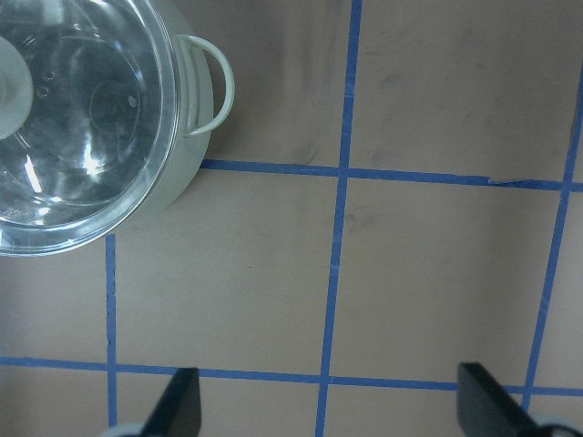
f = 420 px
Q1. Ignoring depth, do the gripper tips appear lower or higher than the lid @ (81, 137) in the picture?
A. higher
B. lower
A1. B

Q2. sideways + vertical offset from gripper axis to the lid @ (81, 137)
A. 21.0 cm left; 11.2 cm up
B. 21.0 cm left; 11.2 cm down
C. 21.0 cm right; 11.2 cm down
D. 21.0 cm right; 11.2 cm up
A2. A

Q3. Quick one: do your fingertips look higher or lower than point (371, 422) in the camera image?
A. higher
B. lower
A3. A

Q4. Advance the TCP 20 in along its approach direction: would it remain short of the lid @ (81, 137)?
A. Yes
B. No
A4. B

